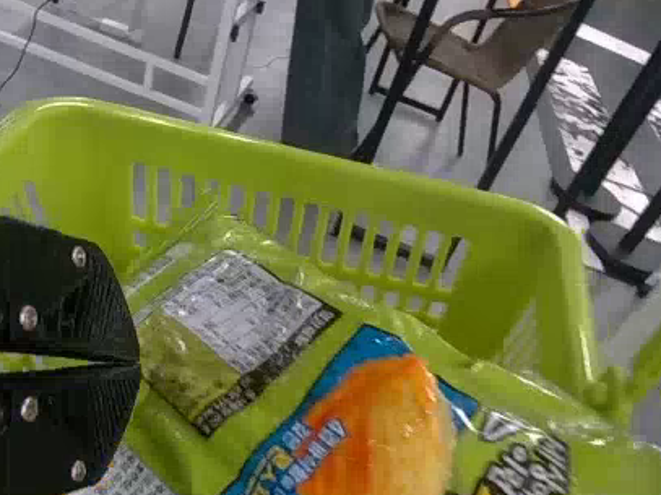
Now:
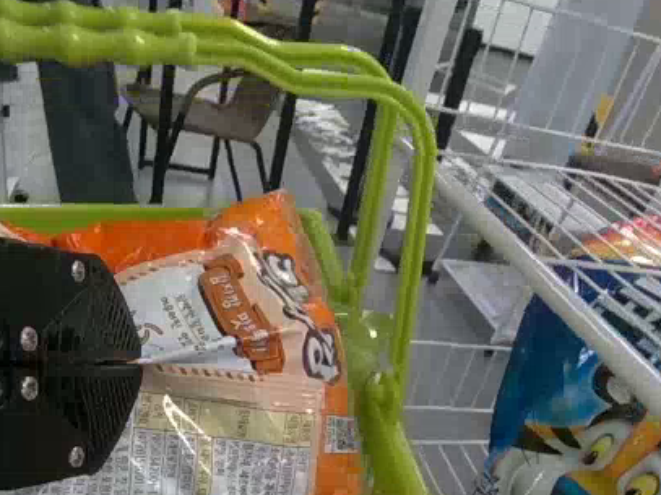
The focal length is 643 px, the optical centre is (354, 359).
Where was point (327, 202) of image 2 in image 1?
[552, 174]
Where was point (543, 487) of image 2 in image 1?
out of view
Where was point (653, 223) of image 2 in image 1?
out of view
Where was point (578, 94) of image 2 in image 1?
out of view
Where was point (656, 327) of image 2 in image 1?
out of view
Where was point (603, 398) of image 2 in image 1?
out of view
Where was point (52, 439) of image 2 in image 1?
on the gripper
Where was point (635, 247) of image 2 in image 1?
out of view
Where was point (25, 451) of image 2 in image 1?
on the gripper
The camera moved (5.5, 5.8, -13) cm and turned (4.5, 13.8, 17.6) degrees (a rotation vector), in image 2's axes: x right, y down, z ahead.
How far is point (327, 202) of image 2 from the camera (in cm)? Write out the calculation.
Same point in image 1: (552, 174)
Lens distortion: small
With the camera's turn undone = (552, 174) rotated by (-4.5, -13.8, -17.6) degrees = (338, 207)
Disparity in x = 338 - 327 = 11 px
Pixels from centre = 338 - 354 = -16 px
Depth = (focal length × move right - pixels from centre × move ahead) / disparity = (643 × 5.5 - (-16) × (-13)) / 11 = (3536.5 - 208) / 11 = 3328.5 / 11 = 302.6 cm
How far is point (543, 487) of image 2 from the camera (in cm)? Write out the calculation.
Same point in image 1: out of view, so can't triangulate
Estimated depth ≈ 42.6 cm
